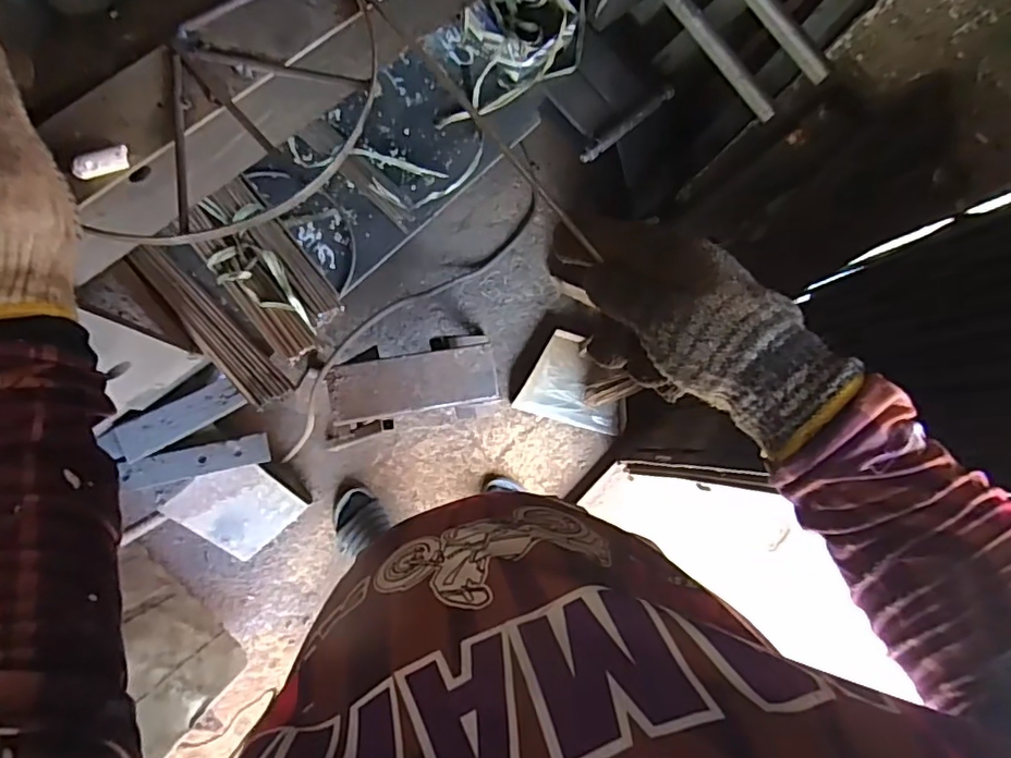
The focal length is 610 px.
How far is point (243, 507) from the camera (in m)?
1.091
